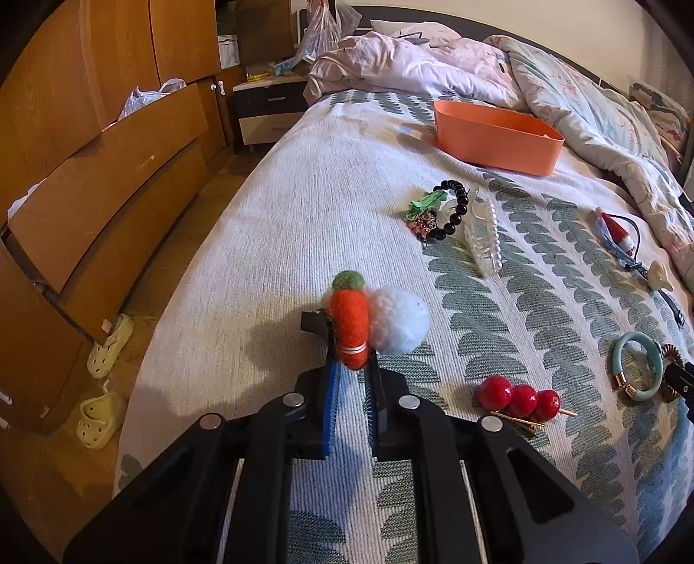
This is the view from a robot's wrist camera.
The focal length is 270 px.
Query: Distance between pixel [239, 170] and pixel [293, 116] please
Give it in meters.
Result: 0.400 m.
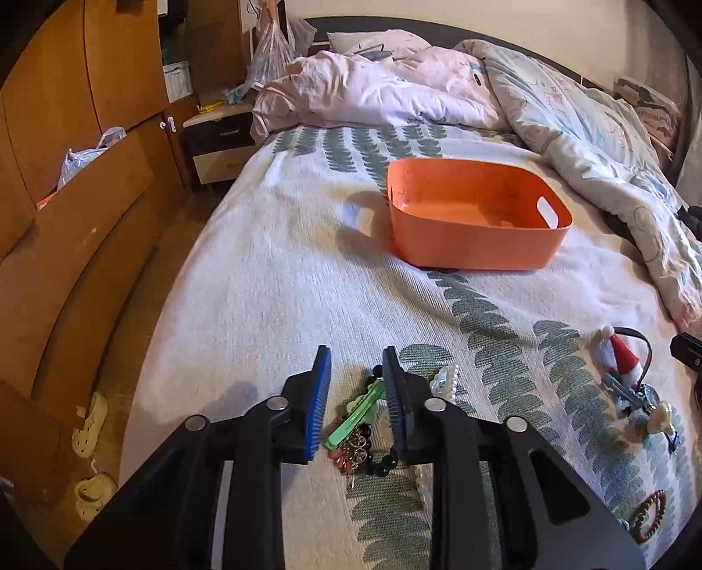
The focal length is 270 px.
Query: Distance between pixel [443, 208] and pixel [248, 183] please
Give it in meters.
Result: 0.332 m.
